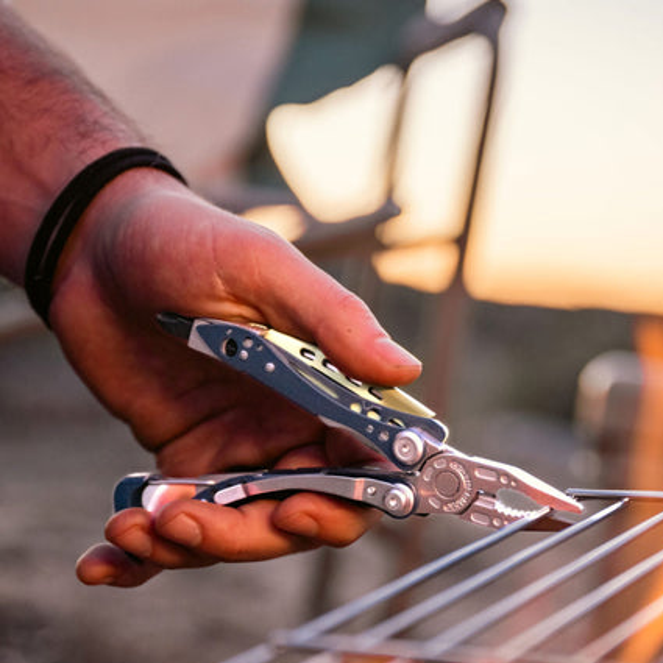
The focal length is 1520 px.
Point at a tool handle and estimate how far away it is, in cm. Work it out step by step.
Location: (270, 487)
Edges: (114, 490), (411, 487)
Size in pixels = √((411 − 114)² + (490 − 487)²) = 297 px
Physical size ≈ 9.4 cm
Distance = focal length × physical size ÷ size in pixels = 1520 × 9.4 ÷ 297 = 48.1 cm
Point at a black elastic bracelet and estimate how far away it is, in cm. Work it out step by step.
Location: (72, 216)
Edges: (24, 286), (133, 148)
Size in pixels = √((133 − 24)² + (286 − 148)²) = 176 px
Physical size ≈ 6.6 cm
Distance = focal length × physical size ÷ size in pixels = 1520 × 6.6 ÷ 176 = 57.0 cm
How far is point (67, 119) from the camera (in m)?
0.599
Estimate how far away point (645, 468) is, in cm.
86.6
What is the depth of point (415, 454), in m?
0.461
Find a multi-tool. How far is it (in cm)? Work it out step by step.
Location: (372, 421)
Edges: (161, 323), (577, 510)
Size in pixels = √((577 − 161)² + (510 − 323)²) = 456 px
Physical size ≈ 14.1 cm
Distance = focal length × physical size ÷ size in pixels = 1520 × 14.1 ÷ 456 = 47.0 cm
